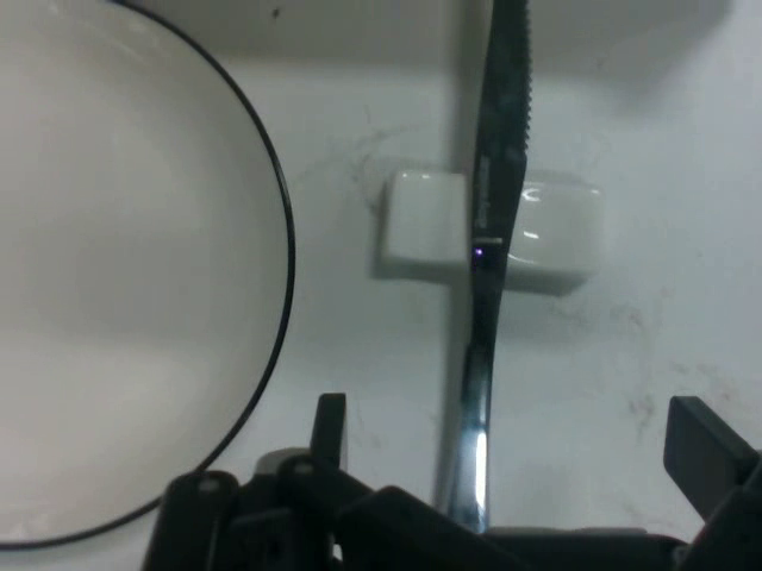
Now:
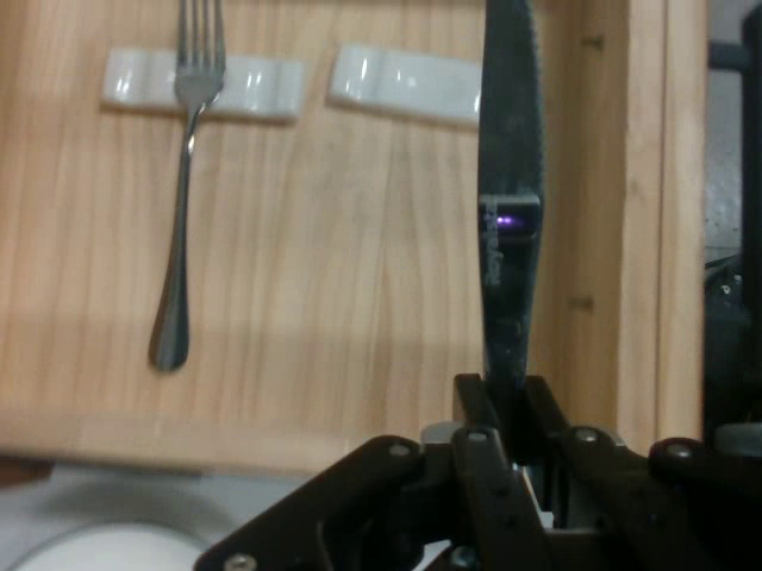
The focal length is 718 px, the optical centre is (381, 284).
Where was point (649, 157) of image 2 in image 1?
out of view
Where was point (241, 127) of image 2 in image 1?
out of view
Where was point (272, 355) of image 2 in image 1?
out of view
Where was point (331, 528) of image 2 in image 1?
on the gripper
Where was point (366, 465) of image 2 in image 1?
on the gripper
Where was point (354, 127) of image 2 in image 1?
out of view
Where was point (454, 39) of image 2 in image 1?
out of view
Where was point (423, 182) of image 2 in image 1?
out of view
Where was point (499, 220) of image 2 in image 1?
moved
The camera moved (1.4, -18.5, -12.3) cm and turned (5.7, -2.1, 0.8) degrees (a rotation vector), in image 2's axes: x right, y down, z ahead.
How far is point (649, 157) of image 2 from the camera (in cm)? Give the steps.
In image 1: out of view, so can't triangulate
Depth ≈ 34.1 cm
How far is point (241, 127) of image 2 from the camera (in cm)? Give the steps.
In image 1: out of view, so can't triangulate
Depth ≈ 42.6 cm
